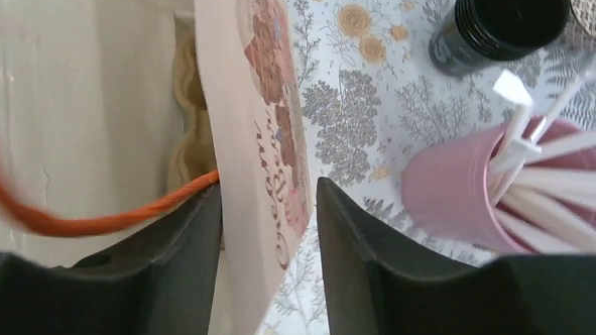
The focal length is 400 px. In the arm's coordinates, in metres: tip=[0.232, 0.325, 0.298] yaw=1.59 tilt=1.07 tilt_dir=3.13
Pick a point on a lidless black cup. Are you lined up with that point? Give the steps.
Lidless black cup: pixel (509, 12)
Spot straight below the gripper: (259, 206)
Gap right in the picture: about 0.251 m
Gap up in the picture: about 0.190 m
Picture right, in the arm's axes = (cos(yaw), sin(yaw)) = (cos(1.59), sin(1.59)) = (-0.019, 1.000)
Picture up, in the arm's axes = (-sin(yaw), cos(yaw)) = (-1.000, -0.019)
Move = gap right * picture right + gap up * picture up = 0.251 * (-0.019, 1.000) + 0.190 * (-1.000, -0.019) = (-0.195, 0.247) m
New position = tip + move = (0.232, 0.325) + (-0.195, 0.247) = (0.037, 0.572) m
Distance to move = sqrt((-0.195)^2 + 0.247^2) = 0.315 m
Lined up (within 0.02 m)? 0.315 >= 0.02, so no
